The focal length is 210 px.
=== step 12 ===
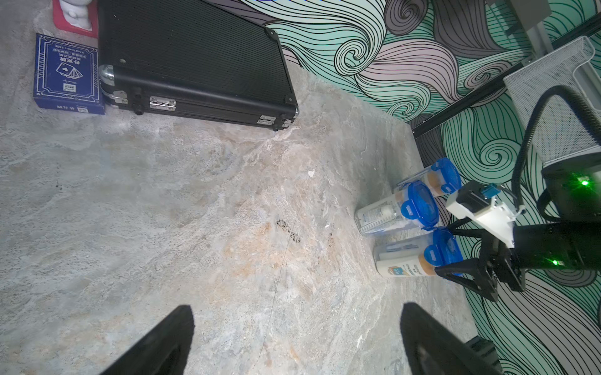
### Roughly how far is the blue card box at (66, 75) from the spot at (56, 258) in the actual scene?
8.4 in.

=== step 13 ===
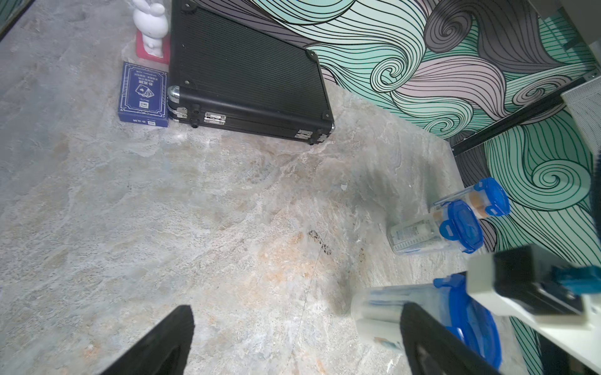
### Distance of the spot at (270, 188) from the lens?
15.0 in.

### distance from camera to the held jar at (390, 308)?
10.7 in.

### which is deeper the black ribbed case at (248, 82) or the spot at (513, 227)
The spot at (513, 227).

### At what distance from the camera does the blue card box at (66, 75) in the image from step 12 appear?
10.6 in.

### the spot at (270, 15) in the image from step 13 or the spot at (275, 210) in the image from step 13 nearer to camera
The spot at (275, 210) in the image from step 13.

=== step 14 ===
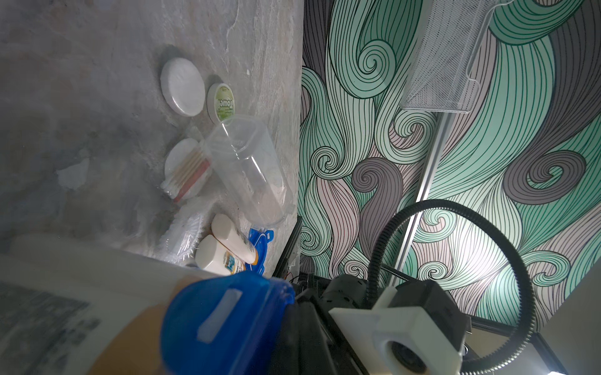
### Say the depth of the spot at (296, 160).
25.2 in.

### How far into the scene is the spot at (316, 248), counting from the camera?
36.2 in.

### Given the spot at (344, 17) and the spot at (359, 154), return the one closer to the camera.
The spot at (344, 17).

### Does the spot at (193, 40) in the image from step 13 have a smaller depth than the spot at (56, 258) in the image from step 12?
No.

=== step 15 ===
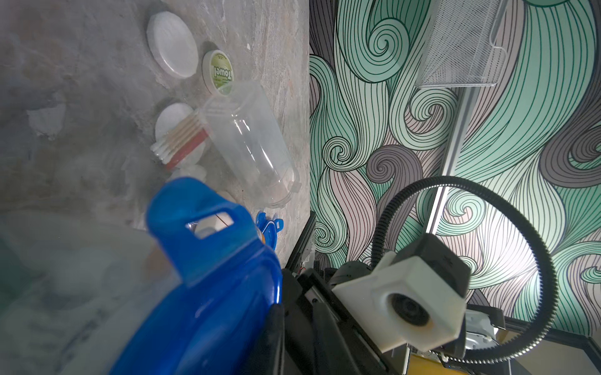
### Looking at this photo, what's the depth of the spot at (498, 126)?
22.0 in.

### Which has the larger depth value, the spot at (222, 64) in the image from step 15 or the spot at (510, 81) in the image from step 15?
The spot at (510, 81) in the image from step 15.

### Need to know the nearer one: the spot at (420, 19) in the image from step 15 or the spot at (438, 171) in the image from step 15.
The spot at (420, 19) in the image from step 15.

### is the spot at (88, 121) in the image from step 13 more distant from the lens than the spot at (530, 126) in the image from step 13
No.

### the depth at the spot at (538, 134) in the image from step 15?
21.3 in.

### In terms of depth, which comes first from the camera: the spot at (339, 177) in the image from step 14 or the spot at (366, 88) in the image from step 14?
The spot at (366, 88) in the image from step 14.

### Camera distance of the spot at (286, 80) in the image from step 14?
18.3 in.

